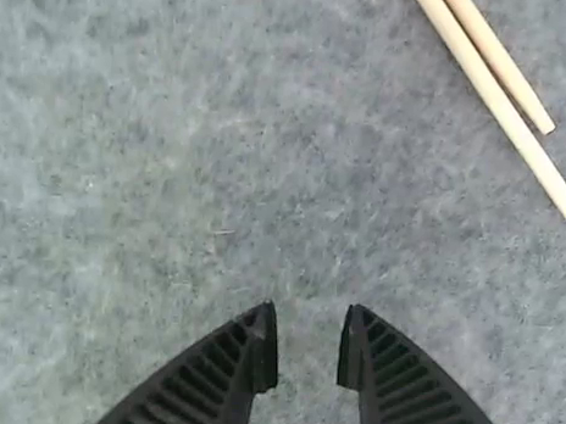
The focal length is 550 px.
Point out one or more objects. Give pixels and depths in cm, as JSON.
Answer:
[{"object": "counter", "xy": [103, 163], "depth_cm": 14.6}]

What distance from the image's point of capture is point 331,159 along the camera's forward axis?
6.02 inches

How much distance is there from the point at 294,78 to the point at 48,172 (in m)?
0.069

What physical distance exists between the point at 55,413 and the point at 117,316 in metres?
0.028

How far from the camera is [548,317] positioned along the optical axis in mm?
158

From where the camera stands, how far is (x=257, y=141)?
151 millimetres

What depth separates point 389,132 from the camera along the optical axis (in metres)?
0.155

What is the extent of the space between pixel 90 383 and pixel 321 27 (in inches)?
4.41

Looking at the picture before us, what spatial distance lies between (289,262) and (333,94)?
0.158 feet

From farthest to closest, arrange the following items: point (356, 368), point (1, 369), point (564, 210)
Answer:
point (564, 210)
point (1, 369)
point (356, 368)

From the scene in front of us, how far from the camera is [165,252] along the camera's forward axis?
0.146m

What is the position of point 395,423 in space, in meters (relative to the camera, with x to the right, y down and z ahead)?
(0.019, 0.036, 0.093)

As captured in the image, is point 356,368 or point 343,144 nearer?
point 356,368

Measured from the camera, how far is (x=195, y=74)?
0.150m

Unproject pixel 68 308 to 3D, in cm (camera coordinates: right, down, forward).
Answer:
(-5.4, 2.5, 14.2)

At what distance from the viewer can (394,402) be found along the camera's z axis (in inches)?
3.86

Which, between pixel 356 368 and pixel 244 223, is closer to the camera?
pixel 356 368

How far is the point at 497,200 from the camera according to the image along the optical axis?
158 mm
